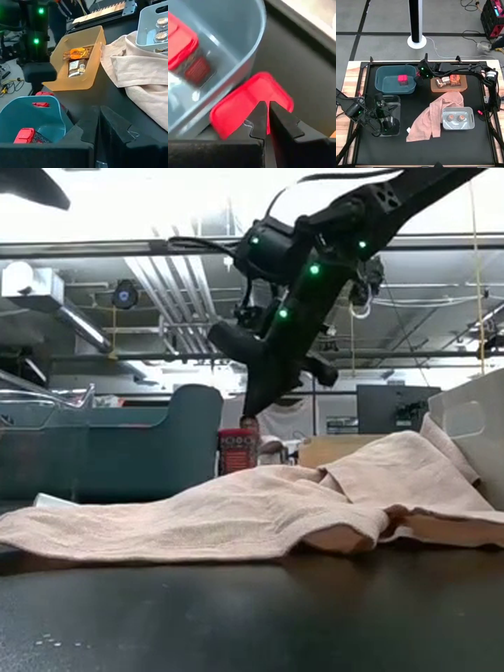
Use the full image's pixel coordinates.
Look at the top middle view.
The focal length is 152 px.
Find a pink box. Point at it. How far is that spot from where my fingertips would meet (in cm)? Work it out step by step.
Where the fingertips would meet: pixel (270, 108), depth ≈ 10.9 cm
Pink box: pixel (247, 105), depth ≈ 12.8 cm
Ahead = object depth - fingertip depth = 12.8 - 10.9 = 1.9 cm
Right of the fingertips ≈ -1.8 cm
Down from the fingertips ≈ 0.1 cm
Distance = sqrt(ahead^2 + right^2 + down^2) = sqrt(1.9^2 + (-1.8)^2 + 0.1^2) = 2.6 cm
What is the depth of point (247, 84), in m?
0.134
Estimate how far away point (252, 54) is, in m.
0.103
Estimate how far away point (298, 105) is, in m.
0.211
